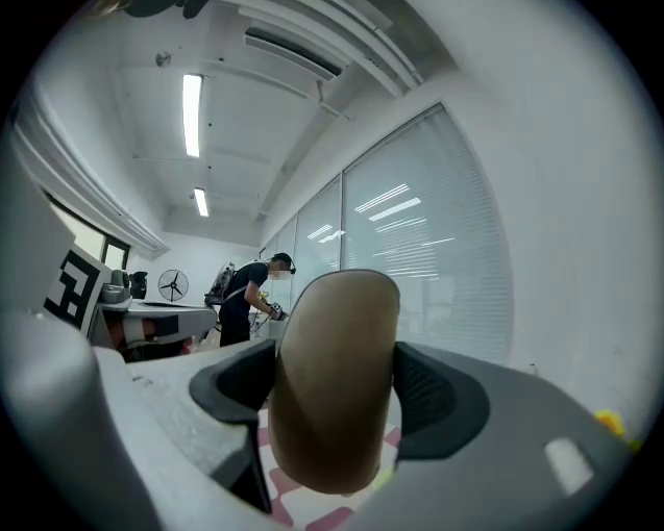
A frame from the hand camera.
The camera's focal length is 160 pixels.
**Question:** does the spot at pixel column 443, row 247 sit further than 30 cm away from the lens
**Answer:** Yes

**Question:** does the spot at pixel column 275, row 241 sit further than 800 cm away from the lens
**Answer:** No

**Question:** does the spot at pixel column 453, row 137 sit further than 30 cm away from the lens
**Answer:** Yes

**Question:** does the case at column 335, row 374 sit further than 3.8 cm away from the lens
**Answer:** Yes

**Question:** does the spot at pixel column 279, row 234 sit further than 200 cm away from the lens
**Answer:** Yes

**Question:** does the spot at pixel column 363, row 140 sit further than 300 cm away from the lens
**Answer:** No

